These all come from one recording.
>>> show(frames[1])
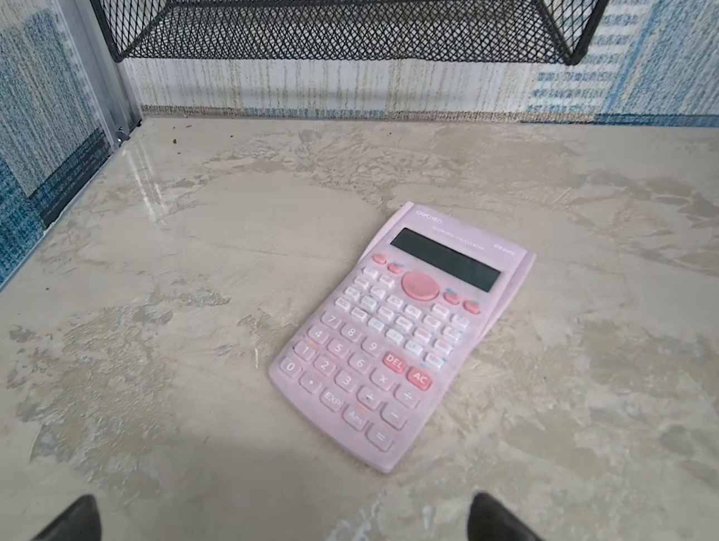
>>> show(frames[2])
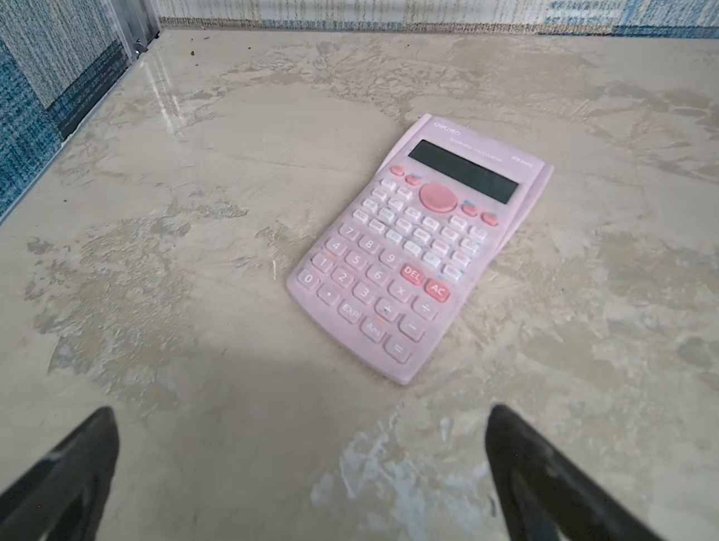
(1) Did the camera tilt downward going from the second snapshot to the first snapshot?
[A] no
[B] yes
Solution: [A] no
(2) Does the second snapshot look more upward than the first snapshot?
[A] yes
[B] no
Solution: [B] no
